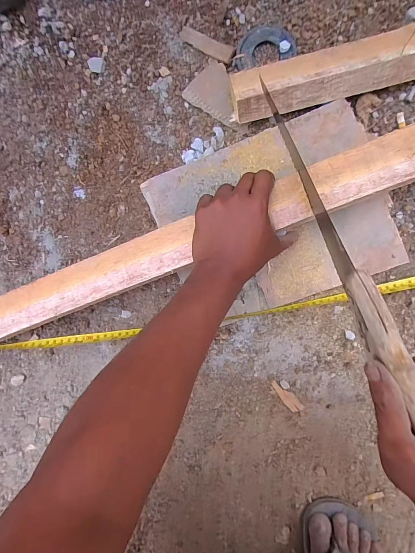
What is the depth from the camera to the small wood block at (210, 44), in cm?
46.8
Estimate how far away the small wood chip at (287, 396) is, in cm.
46.7
